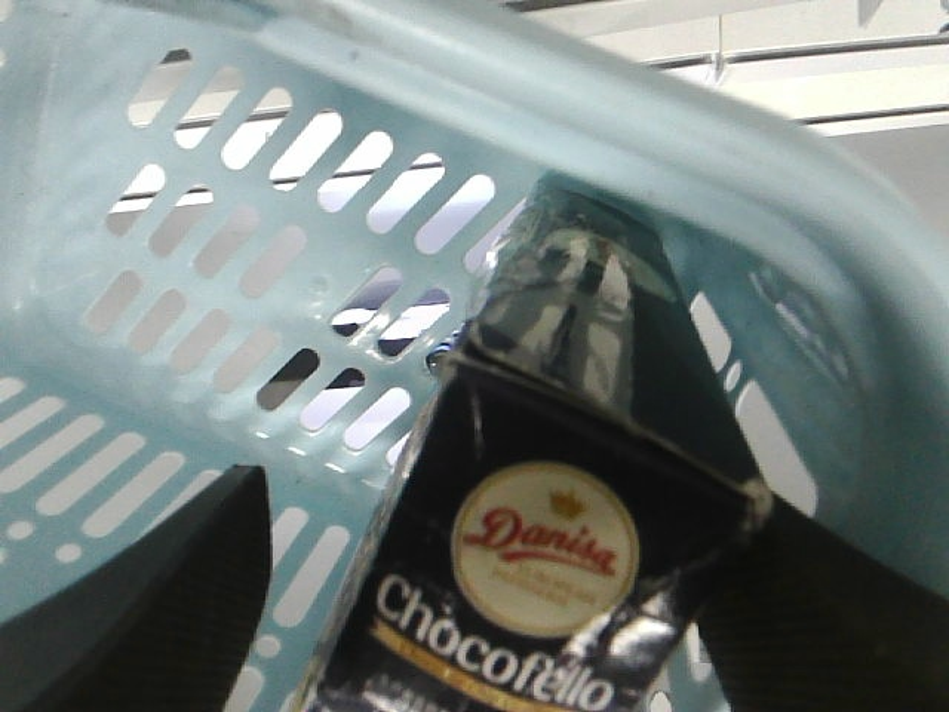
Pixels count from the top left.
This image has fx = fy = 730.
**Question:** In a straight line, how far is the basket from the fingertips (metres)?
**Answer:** 0.187 m

